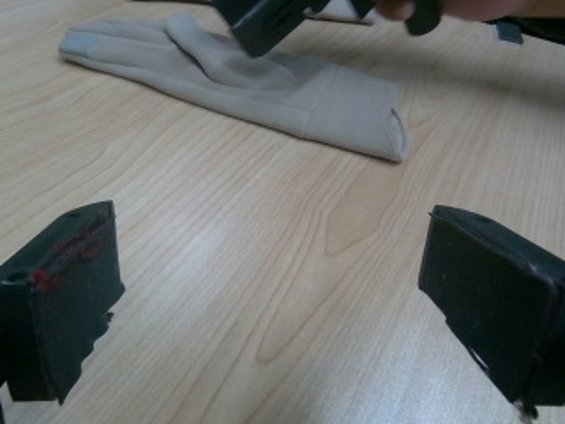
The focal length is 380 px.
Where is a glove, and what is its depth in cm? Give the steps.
Location: (304, 96)
Edge pixels: (84, 24), (404, 130)
Span in the image = sqrt((404 - 84)^2 + (130 - 24)^2) = 337 px
Real span ≈ 23.7 cm
Distance = focal length * real span / span in the image = 380 * 23.7 / 337 = 26.7 cm
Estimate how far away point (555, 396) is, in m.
0.068
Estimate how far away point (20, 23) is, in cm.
30.8
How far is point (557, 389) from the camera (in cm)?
6.7
